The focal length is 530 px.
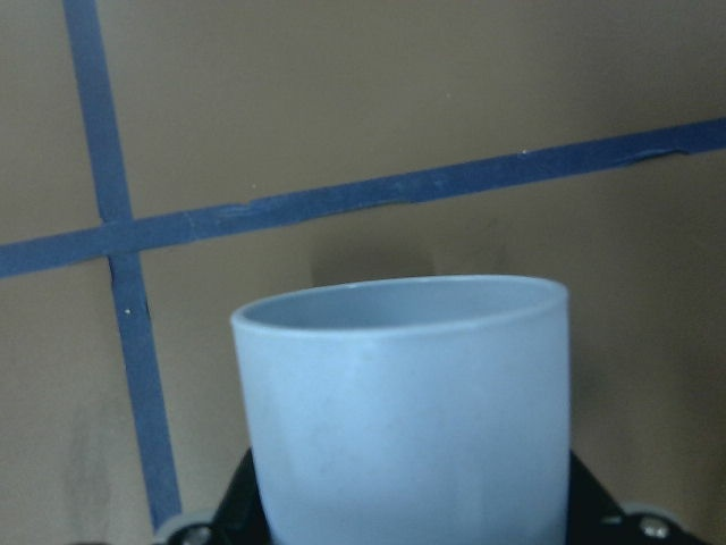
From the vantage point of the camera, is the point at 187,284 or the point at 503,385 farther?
the point at 187,284

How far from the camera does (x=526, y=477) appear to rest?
122 mm

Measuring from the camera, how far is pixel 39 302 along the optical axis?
0.17m

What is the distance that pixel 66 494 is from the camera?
0.16 m

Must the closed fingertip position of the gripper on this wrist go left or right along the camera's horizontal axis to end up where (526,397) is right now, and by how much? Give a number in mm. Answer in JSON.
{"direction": "right", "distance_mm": 27}

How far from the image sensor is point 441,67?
17.0 centimetres

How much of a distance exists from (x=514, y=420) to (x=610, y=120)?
108 millimetres

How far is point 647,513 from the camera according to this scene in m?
0.11

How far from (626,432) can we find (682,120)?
0.338ft

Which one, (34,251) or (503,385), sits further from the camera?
(34,251)

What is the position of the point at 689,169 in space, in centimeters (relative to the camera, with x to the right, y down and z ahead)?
(10.6, -3.4, 17.2)

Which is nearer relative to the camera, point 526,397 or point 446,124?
point 526,397

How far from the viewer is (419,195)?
0.17m

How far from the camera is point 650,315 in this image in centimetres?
17.0

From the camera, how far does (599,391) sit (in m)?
0.17

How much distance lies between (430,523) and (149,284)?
110 millimetres

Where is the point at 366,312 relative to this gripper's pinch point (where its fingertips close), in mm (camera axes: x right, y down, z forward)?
(-11, -46, 6)

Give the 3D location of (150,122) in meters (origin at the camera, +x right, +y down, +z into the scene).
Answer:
(-0.068, -0.048, 0.167)

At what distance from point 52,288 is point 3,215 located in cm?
2.8

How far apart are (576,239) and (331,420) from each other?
105 mm

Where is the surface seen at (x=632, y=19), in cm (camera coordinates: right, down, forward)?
(8.8, -8.4, 17.2)

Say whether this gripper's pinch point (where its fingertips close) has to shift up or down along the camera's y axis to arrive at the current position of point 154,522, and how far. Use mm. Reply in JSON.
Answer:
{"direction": "down", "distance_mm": 20}

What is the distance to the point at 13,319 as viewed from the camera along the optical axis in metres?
0.16

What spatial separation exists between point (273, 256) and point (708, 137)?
0.15m

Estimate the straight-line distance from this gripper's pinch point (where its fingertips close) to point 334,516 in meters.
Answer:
0.05
